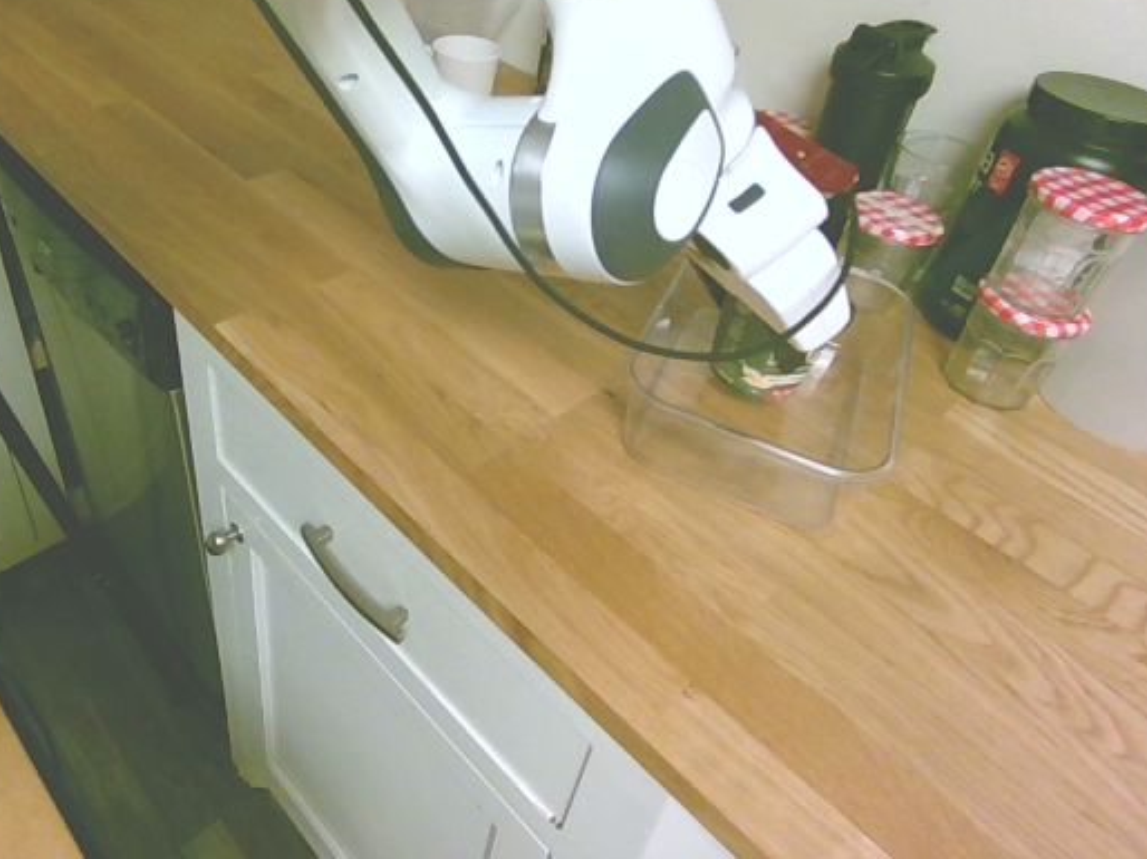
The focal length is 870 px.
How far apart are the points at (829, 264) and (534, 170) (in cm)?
19.3
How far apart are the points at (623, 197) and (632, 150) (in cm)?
2.2
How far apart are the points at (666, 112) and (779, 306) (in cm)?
15.2
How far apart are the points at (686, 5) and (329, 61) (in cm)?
17.6
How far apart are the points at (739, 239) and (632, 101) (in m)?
0.12
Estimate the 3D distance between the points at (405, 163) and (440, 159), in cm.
1.9
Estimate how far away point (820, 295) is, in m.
0.50
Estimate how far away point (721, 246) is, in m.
0.49
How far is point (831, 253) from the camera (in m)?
0.49
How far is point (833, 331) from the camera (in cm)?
52.4
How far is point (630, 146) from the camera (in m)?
0.40
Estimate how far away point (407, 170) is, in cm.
46.8
